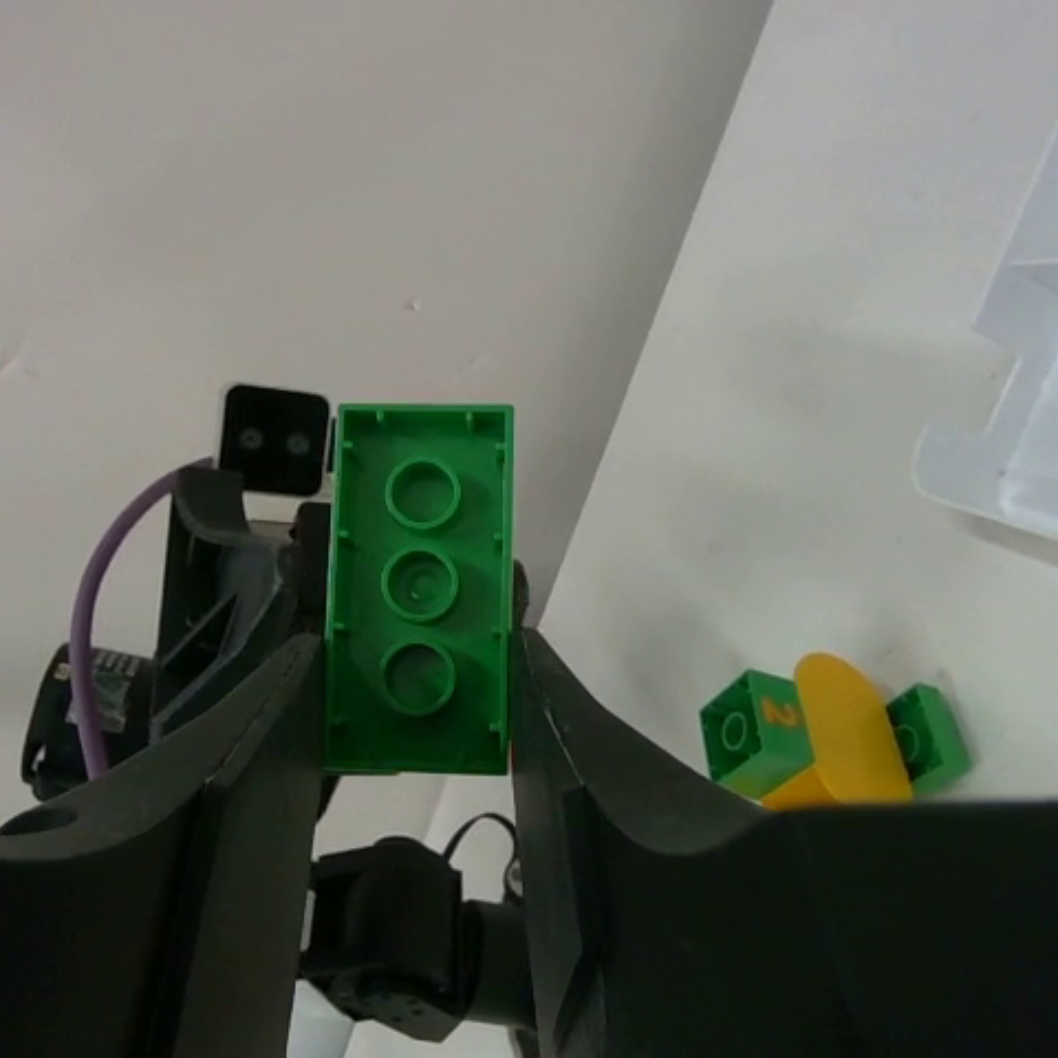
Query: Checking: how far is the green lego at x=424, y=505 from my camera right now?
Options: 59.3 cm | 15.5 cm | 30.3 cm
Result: 15.5 cm
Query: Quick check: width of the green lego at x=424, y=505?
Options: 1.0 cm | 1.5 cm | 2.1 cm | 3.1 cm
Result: 3.1 cm
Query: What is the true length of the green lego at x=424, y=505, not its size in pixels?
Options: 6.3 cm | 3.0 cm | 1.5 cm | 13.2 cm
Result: 6.3 cm
